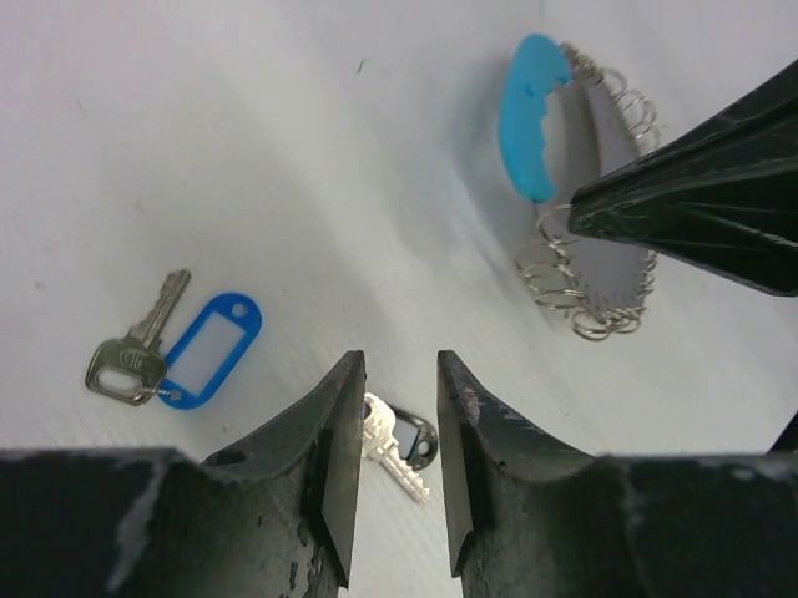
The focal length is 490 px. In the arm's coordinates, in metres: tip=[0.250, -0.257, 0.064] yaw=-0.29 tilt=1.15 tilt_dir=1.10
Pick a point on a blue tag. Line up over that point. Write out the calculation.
Blue tag: at (217, 339)
Going straight down, the gripper lands at: (347, 376)
Error right in the image ≈ -0.053 m
Error up in the image ≈ 0.012 m
Image right, in the arm's axes = (cos(yaw), sin(yaw)) = (cos(-0.29), sin(-0.29)) = (0.958, -0.286)
Image up, in the arm's axes = (-sin(yaw), cos(yaw)) = (0.286, 0.958)
Move = error right × image right + error up × image up = -0.053 × (0.958, -0.286) + 0.012 × (0.286, 0.958) = (-0.047, 0.027) m
Goal = tip + move = (0.250, -0.257) + (-0.047, 0.027) = (0.203, -0.230) m
Length of the move = √((-0.047)² + 0.027²) = 0.054 m
Lined up already (within 0.02 m)? 0.054 ≥ 0.02, so no
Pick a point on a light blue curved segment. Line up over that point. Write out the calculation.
Light blue curved segment: at (539, 67)
Going straight down, the gripper lands at: (347, 376)
Error right in the image ≈ 0.078 m
Error up in the image ≈ 0.143 m
Image right, in the arm's axes = (cos(yaw), sin(yaw)) = (cos(-0.29), sin(-0.29)) = (0.958, -0.286)
Image up, in the arm's axes = (-sin(yaw), cos(yaw)) = (0.286, 0.958)
Move = error right × image right + error up × image up = 0.078 × (0.958, -0.286) + 0.143 × (0.286, 0.958) = (0.116, 0.115) m
Goal = tip + move = (0.250, -0.257) + (0.116, 0.115) = (0.366, -0.142) m
Length of the move = √(0.116² + 0.115²) = 0.163 m
Lined up already (within 0.02 m)? 0.163 ≥ 0.02, so no
